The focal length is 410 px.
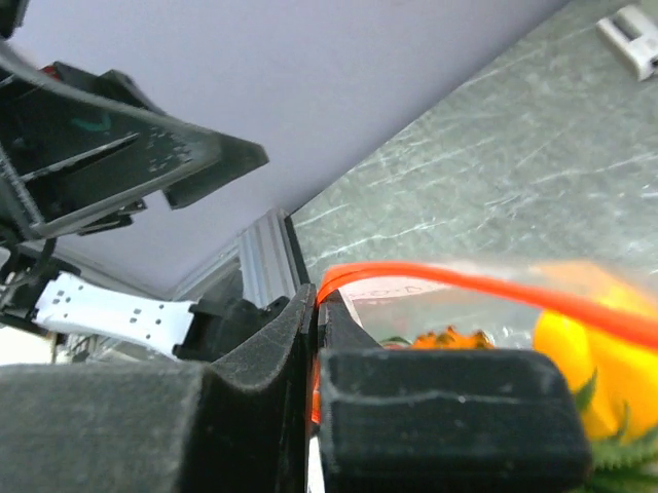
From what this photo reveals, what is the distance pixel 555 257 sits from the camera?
1.305 feet

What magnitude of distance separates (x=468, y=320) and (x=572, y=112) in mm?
279

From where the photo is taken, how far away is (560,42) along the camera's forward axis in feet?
1.736

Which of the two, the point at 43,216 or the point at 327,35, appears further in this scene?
the point at 327,35

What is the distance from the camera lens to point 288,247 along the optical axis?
0.644 m

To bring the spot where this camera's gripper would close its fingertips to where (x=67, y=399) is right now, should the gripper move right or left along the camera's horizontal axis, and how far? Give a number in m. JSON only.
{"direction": "left", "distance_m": 0.018}

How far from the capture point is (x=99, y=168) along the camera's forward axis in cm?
17.6

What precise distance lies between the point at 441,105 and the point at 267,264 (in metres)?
0.363

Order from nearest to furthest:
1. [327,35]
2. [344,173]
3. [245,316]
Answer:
[245,316], [327,35], [344,173]

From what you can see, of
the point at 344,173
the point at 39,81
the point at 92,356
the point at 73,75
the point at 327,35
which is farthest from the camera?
the point at 92,356

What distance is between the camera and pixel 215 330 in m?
0.416

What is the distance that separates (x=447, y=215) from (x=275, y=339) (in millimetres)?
438

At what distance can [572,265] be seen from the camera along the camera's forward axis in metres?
0.385

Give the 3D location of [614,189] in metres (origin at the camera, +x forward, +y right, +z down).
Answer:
(0.398, 0.276, -0.054)

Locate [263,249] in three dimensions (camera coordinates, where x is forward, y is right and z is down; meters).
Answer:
(0.677, -0.122, 0.009)

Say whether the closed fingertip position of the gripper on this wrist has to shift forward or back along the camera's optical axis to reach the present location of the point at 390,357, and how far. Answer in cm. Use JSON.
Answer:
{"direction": "back", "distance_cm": 11.6}

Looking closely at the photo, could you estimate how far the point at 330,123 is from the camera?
626 mm

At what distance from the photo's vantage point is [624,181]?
15.55 inches

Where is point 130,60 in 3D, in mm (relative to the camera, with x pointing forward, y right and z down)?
(492, -254, -226)

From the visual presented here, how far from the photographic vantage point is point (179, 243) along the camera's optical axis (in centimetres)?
71.3

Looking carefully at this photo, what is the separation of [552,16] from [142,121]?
60.8 centimetres

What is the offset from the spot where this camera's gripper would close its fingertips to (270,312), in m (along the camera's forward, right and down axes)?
(0.374, -0.082, 0.073)

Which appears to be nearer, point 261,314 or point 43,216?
point 43,216

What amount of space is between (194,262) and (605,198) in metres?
0.644

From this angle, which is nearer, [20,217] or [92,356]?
[20,217]

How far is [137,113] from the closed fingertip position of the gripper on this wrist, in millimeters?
114

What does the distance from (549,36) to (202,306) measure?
56.9 cm
